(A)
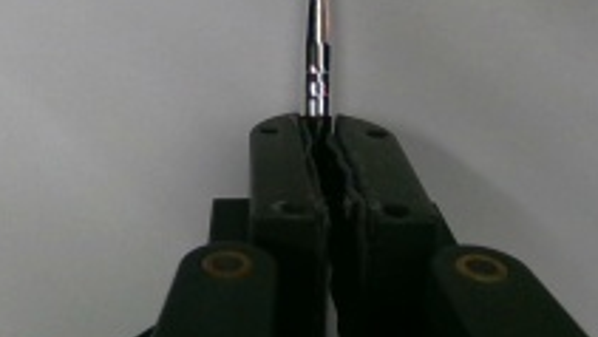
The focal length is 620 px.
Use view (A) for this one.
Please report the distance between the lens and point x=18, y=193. Close to 105 millimeters.
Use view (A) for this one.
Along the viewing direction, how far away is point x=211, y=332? Its depth is about 59 millimeters.
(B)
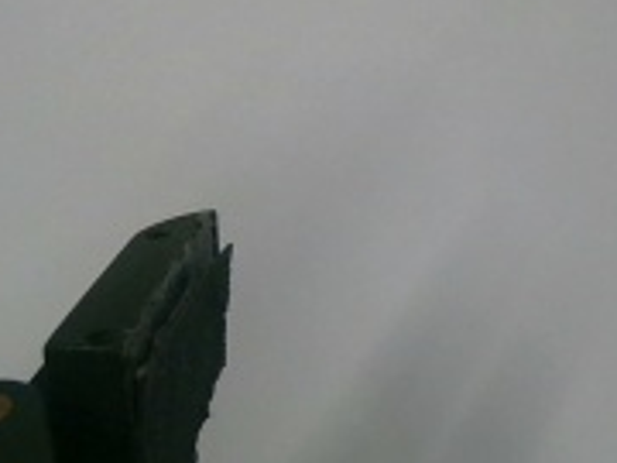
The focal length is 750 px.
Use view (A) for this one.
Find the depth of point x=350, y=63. 109 millimeters, roughly.
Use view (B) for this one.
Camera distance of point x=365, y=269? It's 203 millimeters away.
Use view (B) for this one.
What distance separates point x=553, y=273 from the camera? Close to 201 millimeters.
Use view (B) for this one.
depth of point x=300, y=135 Maybe 226 millimeters.
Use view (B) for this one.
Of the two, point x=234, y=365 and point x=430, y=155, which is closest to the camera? The nearer one is point x=234, y=365.
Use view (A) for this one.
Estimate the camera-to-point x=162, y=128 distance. Estimated at 107 millimeters.
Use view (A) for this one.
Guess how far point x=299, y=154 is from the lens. Approximately 84 millimeters.
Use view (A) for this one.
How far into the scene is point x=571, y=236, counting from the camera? About 113 millimeters.
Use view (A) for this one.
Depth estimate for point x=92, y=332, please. Its depth is about 106 millimeters.
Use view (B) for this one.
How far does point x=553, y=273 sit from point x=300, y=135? ~85 millimeters
